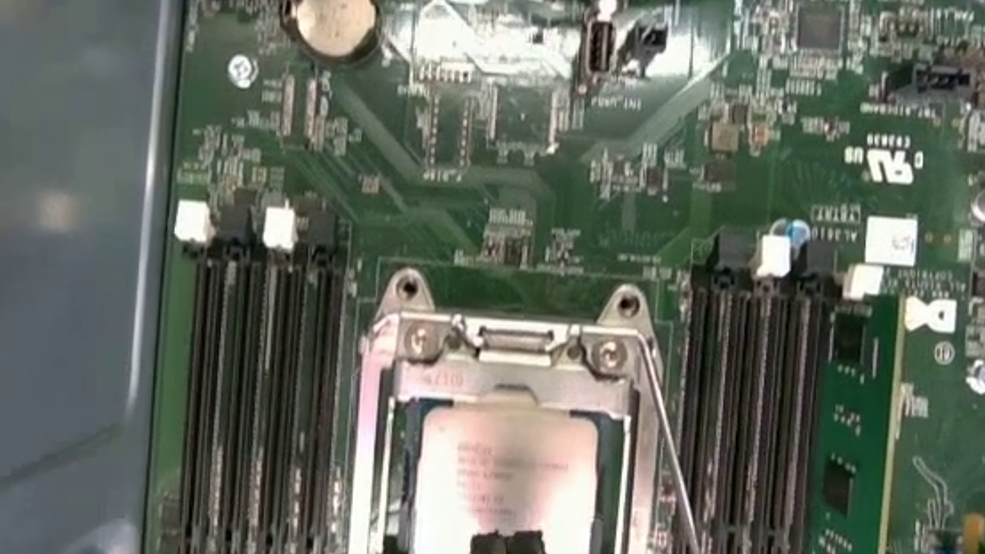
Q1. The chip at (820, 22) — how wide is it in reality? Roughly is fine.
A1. 1 centimeter

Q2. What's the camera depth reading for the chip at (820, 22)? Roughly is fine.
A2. 18 centimeters

